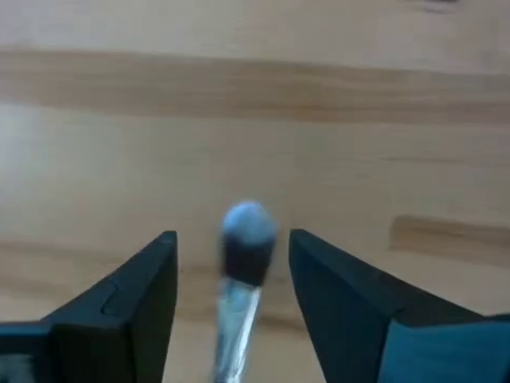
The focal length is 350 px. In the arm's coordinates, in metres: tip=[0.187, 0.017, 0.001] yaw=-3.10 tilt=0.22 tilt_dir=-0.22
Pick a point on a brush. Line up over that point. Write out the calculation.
Brush: pixel (239, 279)
Spot straight below the gripper: (248, 220)
Gap right in the image ≈ -0.002 m
Gap up in the image ≈ -0.026 m
Image right, in the arm's axes = (cos(yaw), sin(yaw)) = (cos(-3.10), sin(-3.10)) = (-0.999, -0.042)
Image up, in the arm's axes = (-sin(yaw), cos(yaw)) = (0.042, -0.999)
Move = gap right * image right + gap up * image up = -0.002 * (-0.999, -0.042) + (-0.026) * (0.042, -0.999) = (0.001, 0.026) m
Target = tip + move = (0.187, 0.017) + (0.001, 0.026) = (0.188, 0.043) m
Length of the move = sqrt(0.001^2 + 0.026^2) = 0.026 m
Lined up to begin with (within 0.02 m)? 0.026 >= 0.02, so no
